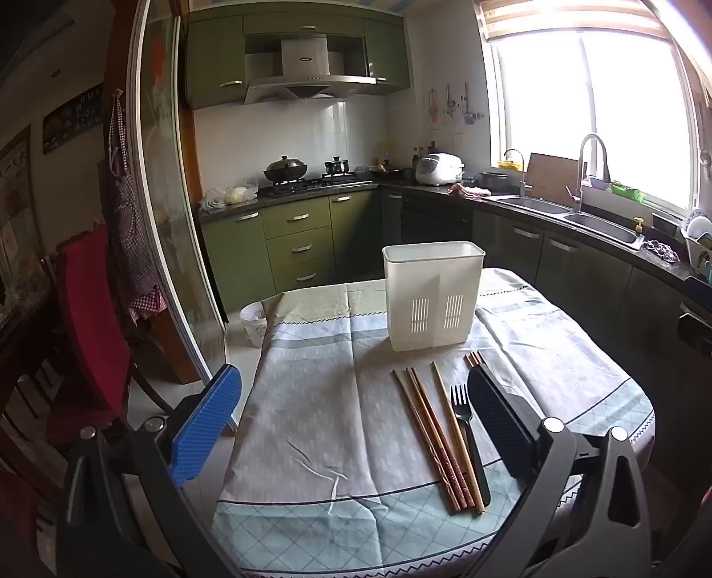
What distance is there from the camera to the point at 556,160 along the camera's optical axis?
1106mm

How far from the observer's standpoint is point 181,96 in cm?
121.3

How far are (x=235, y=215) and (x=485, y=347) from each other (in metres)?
1.62

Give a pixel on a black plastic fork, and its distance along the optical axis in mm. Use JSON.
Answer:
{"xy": [467, 434], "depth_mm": 279}

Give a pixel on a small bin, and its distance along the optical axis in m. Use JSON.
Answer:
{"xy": [254, 323], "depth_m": 1.522}

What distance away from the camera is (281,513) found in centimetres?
20.7

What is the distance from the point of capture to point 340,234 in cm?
194.6

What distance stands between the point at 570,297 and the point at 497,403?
1094mm

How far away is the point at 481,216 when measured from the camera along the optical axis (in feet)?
3.83

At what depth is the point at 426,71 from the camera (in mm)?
1656

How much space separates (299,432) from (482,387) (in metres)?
0.28

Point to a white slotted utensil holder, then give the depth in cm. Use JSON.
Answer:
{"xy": [433, 296], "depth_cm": 38.2}

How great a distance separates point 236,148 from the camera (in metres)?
1.83

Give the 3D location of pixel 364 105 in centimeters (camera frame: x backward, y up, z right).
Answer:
(-210.6, 171.5, 10.2)

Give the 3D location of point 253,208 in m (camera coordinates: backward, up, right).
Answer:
(-1.605, 0.529, -0.633)

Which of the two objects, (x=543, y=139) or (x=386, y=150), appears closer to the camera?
(x=543, y=139)

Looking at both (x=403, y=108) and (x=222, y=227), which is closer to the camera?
(x=222, y=227)

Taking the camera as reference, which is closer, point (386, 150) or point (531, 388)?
point (531, 388)

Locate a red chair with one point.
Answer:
(89, 320)

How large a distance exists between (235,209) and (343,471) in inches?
65.09

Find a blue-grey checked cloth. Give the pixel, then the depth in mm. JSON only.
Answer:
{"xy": [321, 400], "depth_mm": 355}

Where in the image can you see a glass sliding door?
(169, 222)

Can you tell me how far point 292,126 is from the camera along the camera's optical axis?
6.378 ft
